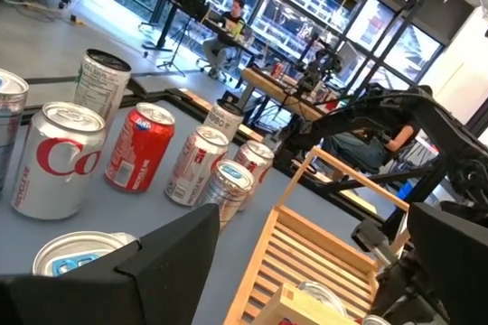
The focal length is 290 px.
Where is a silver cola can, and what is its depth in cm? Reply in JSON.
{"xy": [65, 134], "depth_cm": 28.4}
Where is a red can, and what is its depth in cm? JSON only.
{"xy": [145, 134], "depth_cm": 37.9}
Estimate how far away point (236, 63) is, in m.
3.49
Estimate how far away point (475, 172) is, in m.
0.38
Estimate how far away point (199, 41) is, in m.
3.75
